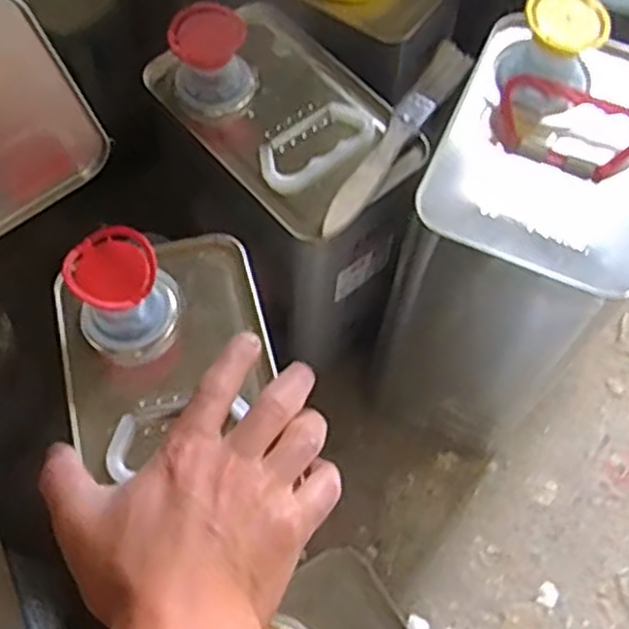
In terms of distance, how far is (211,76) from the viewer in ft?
1.512

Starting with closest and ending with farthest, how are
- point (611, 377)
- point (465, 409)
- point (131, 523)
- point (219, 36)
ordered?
1. point (131, 523)
2. point (219, 36)
3. point (465, 409)
4. point (611, 377)

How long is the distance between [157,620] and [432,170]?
0.259m

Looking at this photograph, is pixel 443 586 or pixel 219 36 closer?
pixel 219 36

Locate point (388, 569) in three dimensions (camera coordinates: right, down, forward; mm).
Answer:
(58, 201, 592)

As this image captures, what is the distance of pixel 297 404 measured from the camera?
0.375m

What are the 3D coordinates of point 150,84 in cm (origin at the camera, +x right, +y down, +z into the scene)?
(-10.4, -14.6, 47.7)

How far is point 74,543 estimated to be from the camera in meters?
0.322

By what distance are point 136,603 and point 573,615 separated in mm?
407

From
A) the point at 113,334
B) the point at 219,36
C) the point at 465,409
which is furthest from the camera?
the point at 465,409

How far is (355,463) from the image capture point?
61.6cm

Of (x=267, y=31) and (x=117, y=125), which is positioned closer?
(x=267, y=31)

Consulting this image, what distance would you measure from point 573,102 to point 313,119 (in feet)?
0.490

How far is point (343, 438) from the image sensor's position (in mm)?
615

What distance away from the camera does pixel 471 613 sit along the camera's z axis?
22.91 inches

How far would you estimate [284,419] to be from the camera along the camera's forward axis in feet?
1.199

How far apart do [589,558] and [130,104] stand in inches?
21.68

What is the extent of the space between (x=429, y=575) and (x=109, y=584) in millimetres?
349

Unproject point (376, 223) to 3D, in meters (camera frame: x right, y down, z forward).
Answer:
(0.038, -0.056, 0.462)

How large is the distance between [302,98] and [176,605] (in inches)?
12.05

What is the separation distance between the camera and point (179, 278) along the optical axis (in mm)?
413

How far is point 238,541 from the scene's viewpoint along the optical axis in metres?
0.321

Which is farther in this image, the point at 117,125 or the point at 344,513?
the point at 117,125
